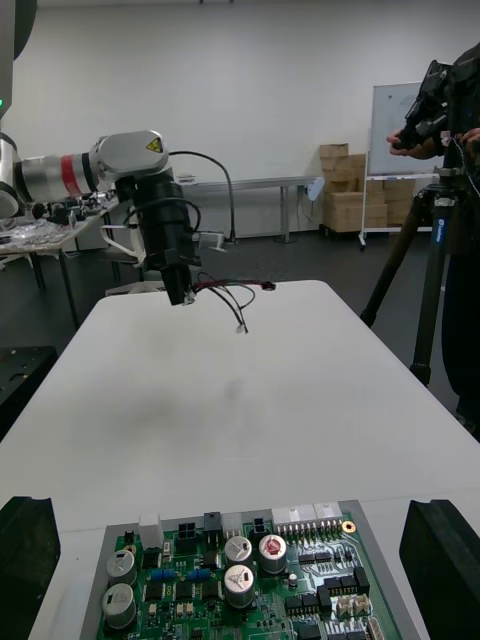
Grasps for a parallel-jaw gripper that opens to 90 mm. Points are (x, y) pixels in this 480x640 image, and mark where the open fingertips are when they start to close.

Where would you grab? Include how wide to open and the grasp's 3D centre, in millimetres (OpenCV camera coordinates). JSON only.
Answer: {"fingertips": [[209, 576], [304, 572]], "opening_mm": 60, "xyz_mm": [14, 160, 246]}

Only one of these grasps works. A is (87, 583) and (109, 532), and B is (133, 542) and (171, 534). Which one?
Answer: B

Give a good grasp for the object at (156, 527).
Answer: [[127, 558], [173, 518]]

